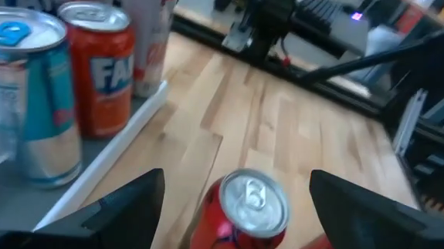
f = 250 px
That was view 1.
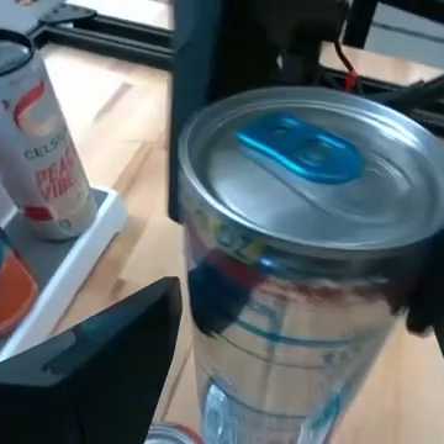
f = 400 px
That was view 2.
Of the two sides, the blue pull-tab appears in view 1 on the left.
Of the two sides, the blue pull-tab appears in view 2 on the right.
